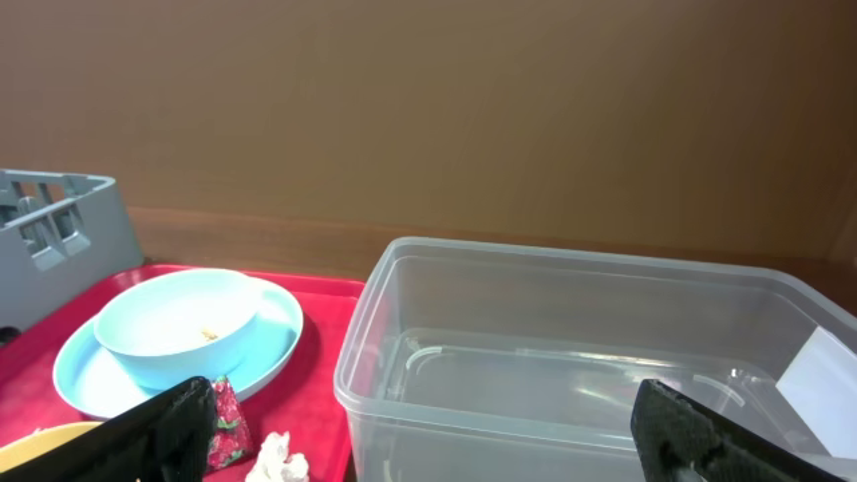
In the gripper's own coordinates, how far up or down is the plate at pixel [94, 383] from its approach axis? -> Down 16.6 centimeters
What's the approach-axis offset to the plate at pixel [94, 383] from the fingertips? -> 17.9 centimeters
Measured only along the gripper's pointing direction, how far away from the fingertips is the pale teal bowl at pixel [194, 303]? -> 26.9 centimeters
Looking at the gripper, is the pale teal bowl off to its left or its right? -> Left
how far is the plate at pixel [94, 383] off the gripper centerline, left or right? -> Left 25.3 centimeters
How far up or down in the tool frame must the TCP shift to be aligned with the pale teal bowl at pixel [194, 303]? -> Down 15.1 centimeters
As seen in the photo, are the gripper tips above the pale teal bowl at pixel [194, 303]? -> No
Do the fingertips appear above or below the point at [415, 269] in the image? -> Below
